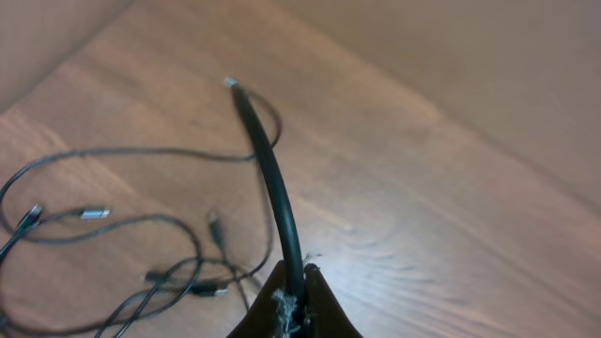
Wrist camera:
Operator: Give me the range from the camera to the spot at pixel (100, 117).
Robot: approximately 41.9 cm
Operator: Depth to the spot at pixel (41, 35), please.
Robot: approximately 39.5 cm
Operator: what is the distance from camera to the spot at pixel (333, 71) minus the distance to the spot at pixel (290, 185)
Robot: approximately 6.8 cm
